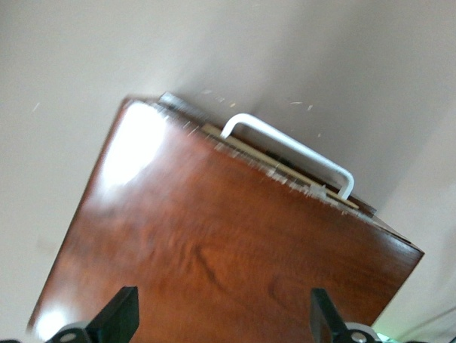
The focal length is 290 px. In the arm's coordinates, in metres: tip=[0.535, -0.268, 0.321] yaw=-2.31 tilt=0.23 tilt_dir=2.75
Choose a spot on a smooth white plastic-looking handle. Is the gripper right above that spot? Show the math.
Smooth white plastic-looking handle: at (245, 118)
Spot straight below the gripper: (222, 211)
Error right in the picture ~ 0.029 m
Error up in the picture ~ 0.081 m
Picture right, in the arm's axes = (cos(yaw), sin(yaw)) = (cos(-2.31), sin(-2.31)) = (-0.674, -0.739)
Picture up, in the arm's axes = (-sin(yaw), cos(yaw)) = (0.739, -0.674)
Move = error right * picture right + error up * picture up = 0.029 * (-0.674, -0.739) + 0.081 * (0.739, -0.674) = (0.040, -0.076) m
Goal = tip + move = (0.535, -0.268) + (0.040, -0.076) = (0.575, -0.344) m
Length of the move = sqrt(0.040**2 + (-0.076)**2) = 0.086 m
Lined up (within 0.02 m)? 0.086 >= 0.02, so no
